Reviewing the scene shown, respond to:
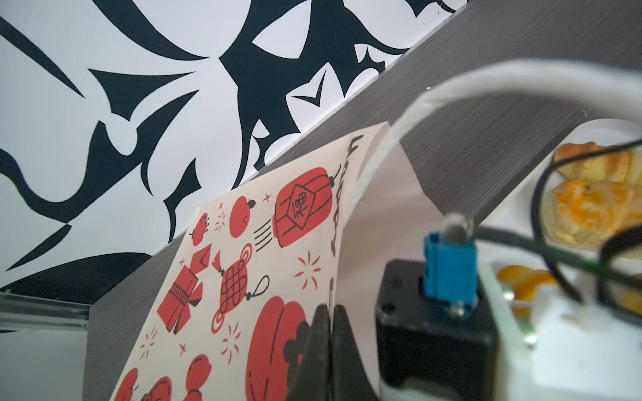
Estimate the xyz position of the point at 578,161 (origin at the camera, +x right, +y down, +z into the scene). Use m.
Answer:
(0.275, -0.031, 0.246)

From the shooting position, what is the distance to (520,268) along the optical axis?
22.2 cm

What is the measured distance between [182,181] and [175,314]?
28.6 centimetres

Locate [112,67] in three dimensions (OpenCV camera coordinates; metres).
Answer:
(-0.274, -0.147, 0.281)

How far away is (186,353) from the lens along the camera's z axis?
153mm

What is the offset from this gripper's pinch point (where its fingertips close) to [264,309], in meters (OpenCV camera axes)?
(-0.036, 0.012, 0.033)

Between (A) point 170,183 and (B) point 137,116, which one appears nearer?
(B) point 137,116

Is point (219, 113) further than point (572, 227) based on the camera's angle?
Yes

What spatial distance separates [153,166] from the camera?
0.368 meters

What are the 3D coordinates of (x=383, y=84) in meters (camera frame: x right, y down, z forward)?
(0.110, -0.205, 0.458)

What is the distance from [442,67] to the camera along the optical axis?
430mm

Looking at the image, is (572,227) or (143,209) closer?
(572,227)

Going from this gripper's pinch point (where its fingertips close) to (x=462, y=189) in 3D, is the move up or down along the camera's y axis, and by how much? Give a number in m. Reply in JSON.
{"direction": "up", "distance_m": 0.054}

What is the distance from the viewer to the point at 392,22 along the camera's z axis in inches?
18.24

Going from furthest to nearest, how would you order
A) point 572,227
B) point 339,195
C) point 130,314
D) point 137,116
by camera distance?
point 130,314, point 137,116, point 572,227, point 339,195

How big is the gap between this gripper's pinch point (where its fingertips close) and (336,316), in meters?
0.013

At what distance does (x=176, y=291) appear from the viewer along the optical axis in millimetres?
198

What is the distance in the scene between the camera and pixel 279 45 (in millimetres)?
373

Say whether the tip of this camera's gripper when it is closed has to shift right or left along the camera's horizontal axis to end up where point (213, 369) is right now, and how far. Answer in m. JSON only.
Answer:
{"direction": "left", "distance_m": 0.067}

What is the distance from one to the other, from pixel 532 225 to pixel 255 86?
43.3 centimetres

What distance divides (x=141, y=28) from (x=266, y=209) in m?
0.292

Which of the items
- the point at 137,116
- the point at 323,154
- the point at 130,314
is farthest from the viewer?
the point at 130,314

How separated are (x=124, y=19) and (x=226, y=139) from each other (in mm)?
184

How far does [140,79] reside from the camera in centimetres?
30.2

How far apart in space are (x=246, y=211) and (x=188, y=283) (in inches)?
3.08

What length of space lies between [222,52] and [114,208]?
29.7 centimetres

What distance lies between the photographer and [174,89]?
12.92 inches
